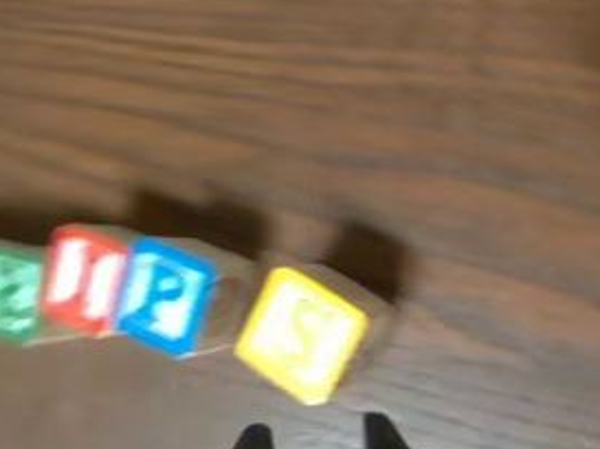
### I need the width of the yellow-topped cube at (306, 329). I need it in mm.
31 mm

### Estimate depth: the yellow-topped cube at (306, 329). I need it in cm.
20.1 cm

